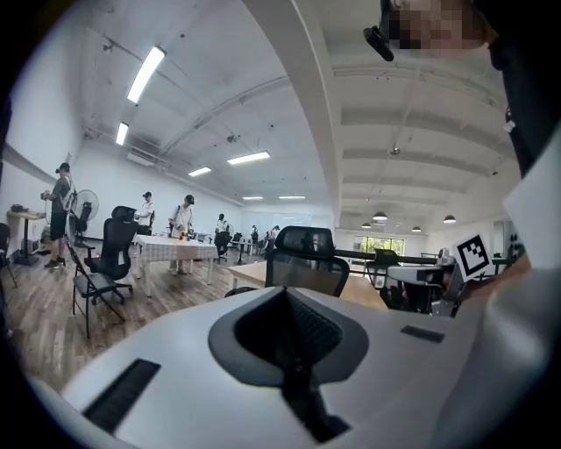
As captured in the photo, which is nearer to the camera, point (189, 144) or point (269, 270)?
point (269, 270)

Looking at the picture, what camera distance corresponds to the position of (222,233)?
12.749ft

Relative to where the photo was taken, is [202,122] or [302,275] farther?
[202,122]

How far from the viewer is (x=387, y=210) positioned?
5.562 meters

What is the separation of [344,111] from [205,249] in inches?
149.51

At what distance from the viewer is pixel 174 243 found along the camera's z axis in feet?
5.620

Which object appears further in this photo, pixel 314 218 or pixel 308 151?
pixel 314 218

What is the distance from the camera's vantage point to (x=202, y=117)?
2.283m

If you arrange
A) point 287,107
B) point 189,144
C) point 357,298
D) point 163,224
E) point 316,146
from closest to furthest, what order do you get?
point 357,298
point 316,146
point 287,107
point 189,144
point 163,224

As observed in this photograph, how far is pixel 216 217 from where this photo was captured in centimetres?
614.8

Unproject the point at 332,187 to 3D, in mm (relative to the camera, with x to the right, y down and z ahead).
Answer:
(1003, -706, 2489)

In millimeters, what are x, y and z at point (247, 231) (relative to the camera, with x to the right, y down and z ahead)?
(-1730, 425, 6466)

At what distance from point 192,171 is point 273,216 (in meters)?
3.922

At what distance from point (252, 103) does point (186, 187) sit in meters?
4.363

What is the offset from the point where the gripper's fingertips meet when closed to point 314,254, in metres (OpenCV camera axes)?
(0.176, 0.132, 0.627)

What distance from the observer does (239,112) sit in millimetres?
2409

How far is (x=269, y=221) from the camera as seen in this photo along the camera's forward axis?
6.315m

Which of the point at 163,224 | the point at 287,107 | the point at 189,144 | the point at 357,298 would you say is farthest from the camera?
the point at 163,224

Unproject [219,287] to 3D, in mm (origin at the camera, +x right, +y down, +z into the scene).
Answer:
(-1177, 1217, 2203)

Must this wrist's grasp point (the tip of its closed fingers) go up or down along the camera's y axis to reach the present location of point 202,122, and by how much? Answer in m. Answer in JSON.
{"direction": "up", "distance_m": 2.454}

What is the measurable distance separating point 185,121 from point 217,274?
12.589 feet

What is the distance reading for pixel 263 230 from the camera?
6.279 m

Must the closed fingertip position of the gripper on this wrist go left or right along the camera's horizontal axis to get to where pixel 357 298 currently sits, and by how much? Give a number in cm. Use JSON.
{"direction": "right", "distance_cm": 47.5}

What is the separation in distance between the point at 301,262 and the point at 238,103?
2985 mm

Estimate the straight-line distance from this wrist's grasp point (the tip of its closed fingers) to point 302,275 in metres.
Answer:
0.727

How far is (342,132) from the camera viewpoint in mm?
2758

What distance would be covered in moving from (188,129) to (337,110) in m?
3.592
